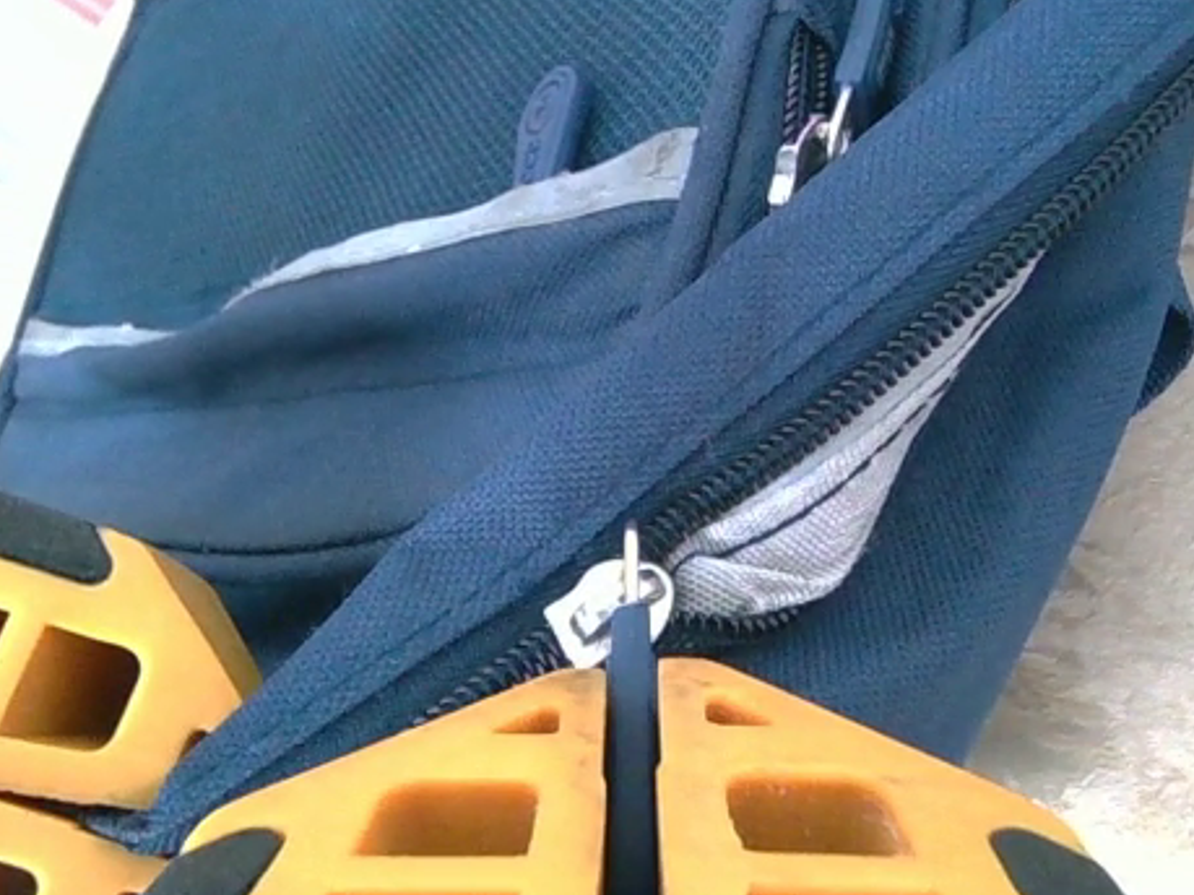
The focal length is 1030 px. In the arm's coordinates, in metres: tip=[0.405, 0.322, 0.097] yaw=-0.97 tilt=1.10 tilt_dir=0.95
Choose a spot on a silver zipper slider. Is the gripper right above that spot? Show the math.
Silver zipper slider: pixel (617, 584)
Going straight down, the gripper lands at: (946, 799)
Offset right in the picture: about -0.002 m
Offset up in the picture: about 0.013 m
Picture right, in the arm's axes = (cos(yaw), sin(yaw)) = (cos(-0.97), sin(-0.97)) = (0.565, -0.825)
Picture up, in the arm's axes = (-sin(yaw), cos(yaw)) = (0.825, 0.565)
Move = offset right * picture right + offset up * picture up = -0.002 * (0.565, -0.825) + 0.013 * (0.825, 0.565) = (0.010, 0.009) m
New position = tip + move = (0.405, 0.322) + (0.010, 0.009) = (0.415, 0.331) m
Length of the move = sqrt(0.010^2 + 0.009^2) = 0.013 m
Lined up (within 0.02 m)? 0.013 < 0.02, so yes
